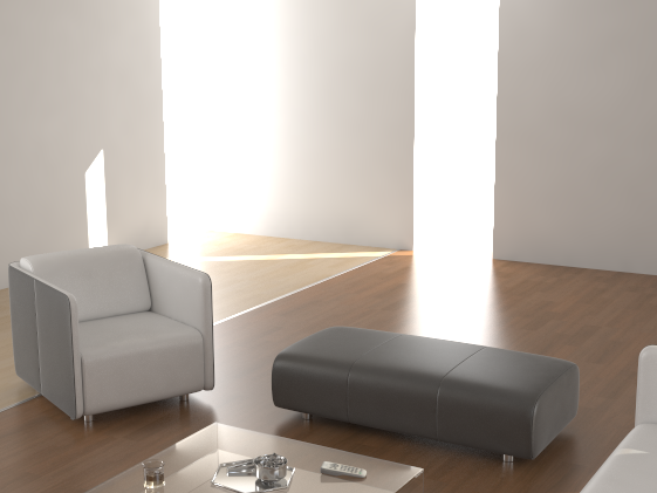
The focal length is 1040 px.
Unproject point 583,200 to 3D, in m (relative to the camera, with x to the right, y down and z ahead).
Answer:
(1.95, -0.35, 8.18)

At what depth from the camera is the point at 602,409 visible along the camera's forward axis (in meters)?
5.17

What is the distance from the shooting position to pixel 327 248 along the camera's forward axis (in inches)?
357

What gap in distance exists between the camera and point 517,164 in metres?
8.38

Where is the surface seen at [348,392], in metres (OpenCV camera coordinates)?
(0.09, 0.67, 4.75)

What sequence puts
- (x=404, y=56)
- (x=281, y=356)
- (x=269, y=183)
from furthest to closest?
(x=269, y=183)
(x=404, y=56)
(x=281, y=356)

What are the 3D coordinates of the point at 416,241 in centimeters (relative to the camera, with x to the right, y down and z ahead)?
(75, -4, 900)

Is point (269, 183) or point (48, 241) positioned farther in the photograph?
point (269, 183)

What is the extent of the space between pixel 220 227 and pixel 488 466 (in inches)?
229

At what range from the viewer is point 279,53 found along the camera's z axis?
9.27 m

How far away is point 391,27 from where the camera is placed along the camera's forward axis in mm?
8703

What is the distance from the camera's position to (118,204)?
8.72 metres

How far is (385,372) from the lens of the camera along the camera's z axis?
15.3 ft

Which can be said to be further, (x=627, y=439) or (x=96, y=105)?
(x=96, y=105)

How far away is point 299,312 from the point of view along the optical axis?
274 inches

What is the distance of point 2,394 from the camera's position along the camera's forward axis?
5331 mm

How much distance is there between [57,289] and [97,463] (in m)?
0.86

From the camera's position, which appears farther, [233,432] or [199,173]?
[199,173]

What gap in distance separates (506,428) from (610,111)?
13.8ft

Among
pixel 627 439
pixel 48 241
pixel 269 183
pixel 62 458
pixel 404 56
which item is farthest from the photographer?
pixel 269 183

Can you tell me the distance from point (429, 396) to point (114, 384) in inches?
58.7

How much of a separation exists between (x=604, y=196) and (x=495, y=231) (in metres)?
0.92

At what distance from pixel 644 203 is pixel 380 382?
4.02 meters
